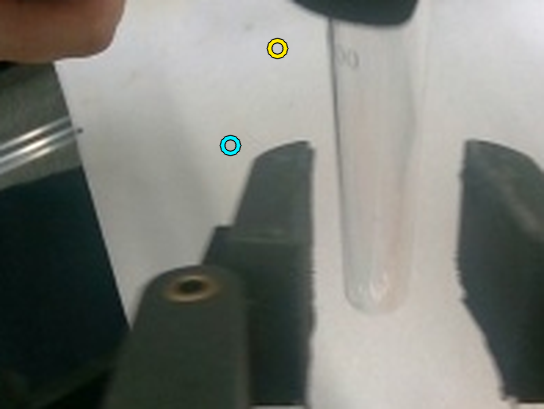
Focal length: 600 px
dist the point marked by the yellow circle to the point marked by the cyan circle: 6.7 cm
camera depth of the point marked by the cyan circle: 28.4 cm
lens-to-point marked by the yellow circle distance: 31.6 cm
